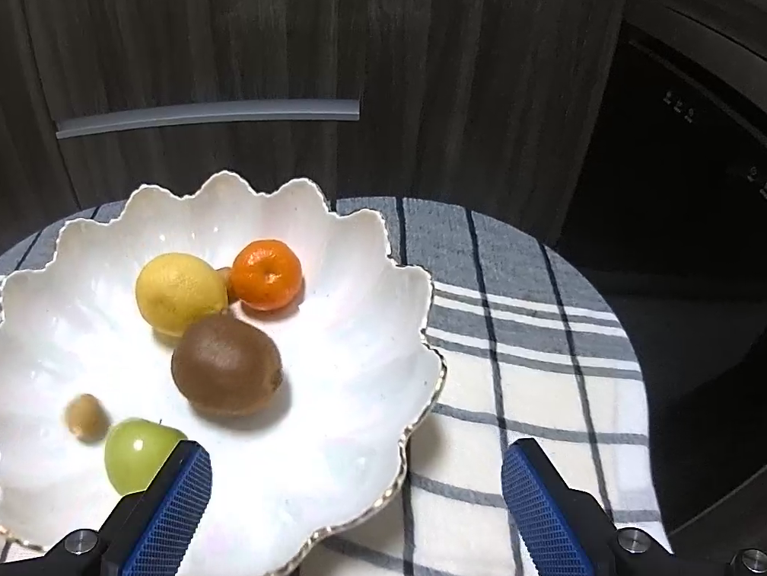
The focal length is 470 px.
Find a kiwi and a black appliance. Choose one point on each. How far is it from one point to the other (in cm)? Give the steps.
Kiwi: at (224, 363), depth ≈ 23.8 cm
Black appliance: at (714, 222), depth ≈ 41.2 cm
Difference in the image plane ≈ 49.3 cm
Depth difference = 41.2 - 23.8 = 17.4 cm
Distance = √(difference in the image plane² + depth difference²) = √(49.3² + 17.4²) = 52.3 cm
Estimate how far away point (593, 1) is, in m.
0.548
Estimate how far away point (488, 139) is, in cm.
76.0
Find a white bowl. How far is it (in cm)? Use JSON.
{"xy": [303, 469], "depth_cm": 24.8}
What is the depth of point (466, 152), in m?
0.784
